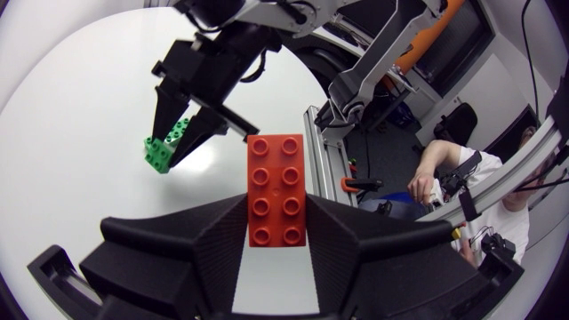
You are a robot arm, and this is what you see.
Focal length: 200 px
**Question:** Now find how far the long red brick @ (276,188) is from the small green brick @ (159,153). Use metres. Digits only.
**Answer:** 0.172

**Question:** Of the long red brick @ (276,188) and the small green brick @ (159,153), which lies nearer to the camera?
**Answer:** long red brick

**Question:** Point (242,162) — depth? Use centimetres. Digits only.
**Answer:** 36.6

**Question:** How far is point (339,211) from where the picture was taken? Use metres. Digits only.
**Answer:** 0.070

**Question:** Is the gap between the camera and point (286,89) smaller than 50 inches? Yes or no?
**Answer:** Yes

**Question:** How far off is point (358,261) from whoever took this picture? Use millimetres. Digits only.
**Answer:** 37

